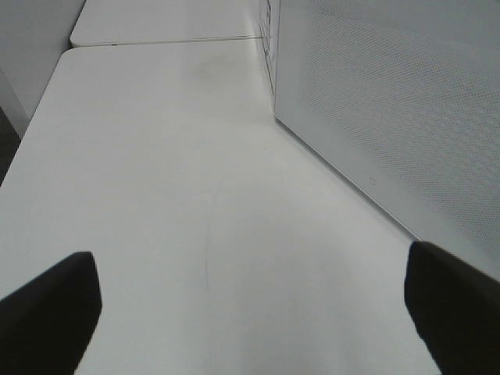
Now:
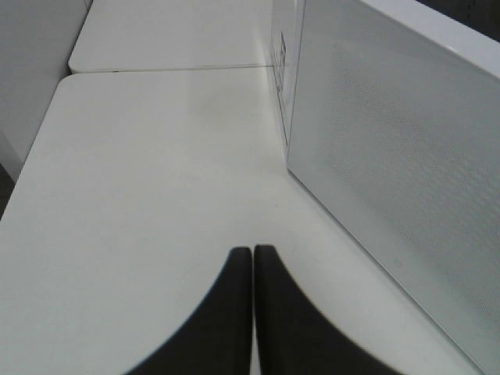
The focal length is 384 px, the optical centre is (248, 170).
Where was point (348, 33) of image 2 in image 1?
out of view
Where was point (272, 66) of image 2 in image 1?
[260, 38]
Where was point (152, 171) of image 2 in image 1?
[150, 124]
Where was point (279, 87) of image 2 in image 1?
[266, 51]
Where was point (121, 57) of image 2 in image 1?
[119, 33]
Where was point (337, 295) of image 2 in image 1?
[320, 217]
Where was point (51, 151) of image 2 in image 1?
[56, 110]
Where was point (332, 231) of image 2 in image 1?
[316, 168]
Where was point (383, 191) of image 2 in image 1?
[357, 112]
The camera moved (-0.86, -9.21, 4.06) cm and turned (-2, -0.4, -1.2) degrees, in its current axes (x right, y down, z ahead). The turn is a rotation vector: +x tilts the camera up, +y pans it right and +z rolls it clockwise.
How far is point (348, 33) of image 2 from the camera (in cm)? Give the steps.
Match in image 1: out of view, so can't triangulate
Depth by eye ≈ 31.8 cm
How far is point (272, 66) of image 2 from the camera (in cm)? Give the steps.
Match in image 1: (260, 38)
Lens distortion: small
Corrected for the turn = (260, 38) rotated by (2, 0.4, 1.2) degrees = (266, 23)
Parallax in y = 23 - 66 = -43 px
Pixels from centre = 23 - 170 = -147 px
Depth = (focal length * move down - pixels from centre * move ahead) / parallax = (384 * (-9.21) - (-147) * 4.06) / (-43) = (-3536.64 - (-596.82)) / (-43) = -2939.82 / (-43) = 68.4 cm
